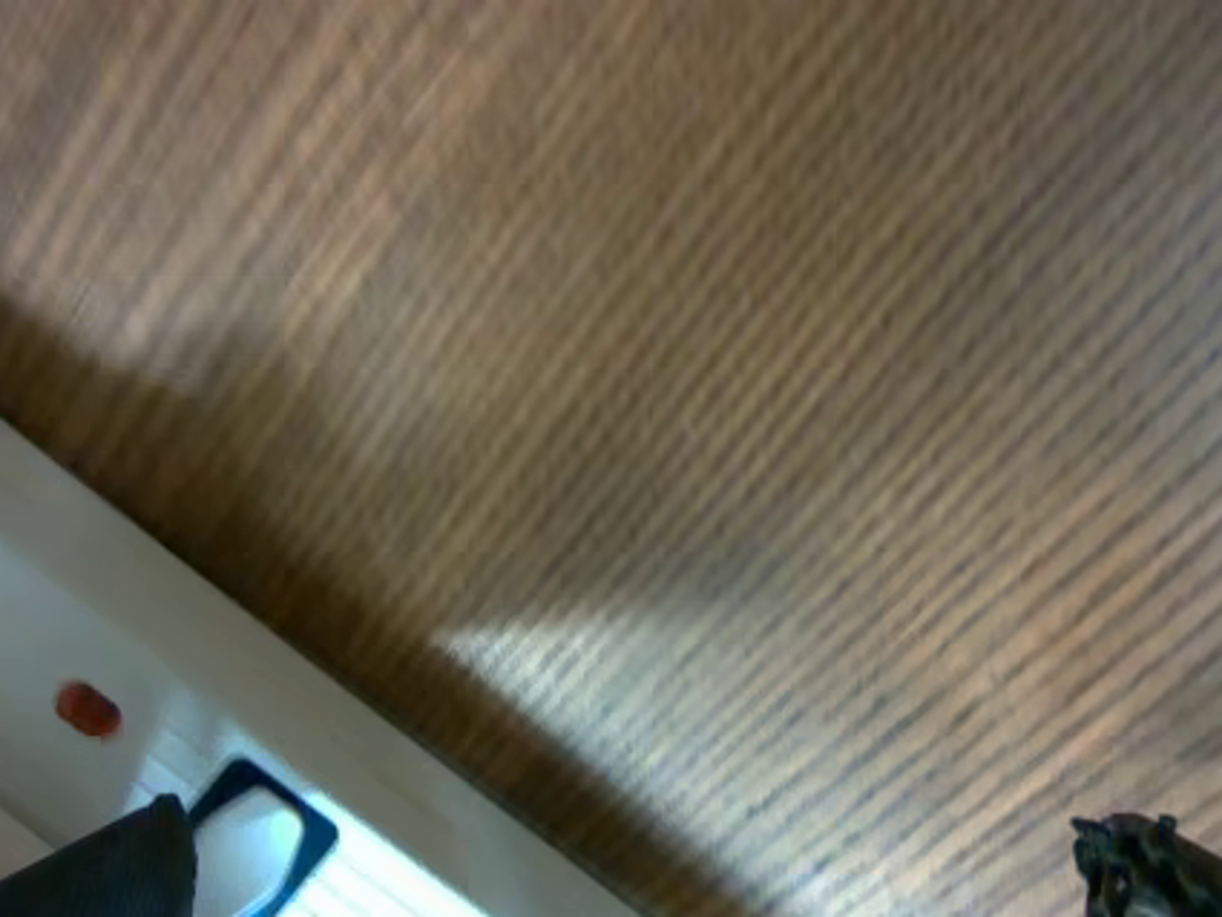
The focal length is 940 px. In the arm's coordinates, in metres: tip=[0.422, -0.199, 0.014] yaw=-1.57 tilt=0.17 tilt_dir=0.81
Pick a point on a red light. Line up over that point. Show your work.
Red light: pixel (87, 708)
Going straight down, the gripper lands at: (668, 730)
Error right in the picture ≈ -0.064 m
Error up in the picture ≈ 0.010 m
Picture right, in the arm's axes = (cos(yaw), sin(yaw)) = (cos(-1.57), sin(-1.57)) = (0.001, -1.000)
Picture up, in the arm's axes = (-sin(yaw), cos(yaw)) = (1.000, 0.001)
Move = error right × picture right + error up × picture up = -0.064 × (0.001, -1.000) + 0.010 × (1.000, 0.001) = (0.010, 0.064) m
New position = tip + move = (0.422, -0.199) + (0.010, 0.064) = (0.432, -0.135) m
Distance to move = √(0.010² + 0.064²) = 0.065 m
Already lined up (within 0.02 m)? 0.065 ≥ 0.02, so no
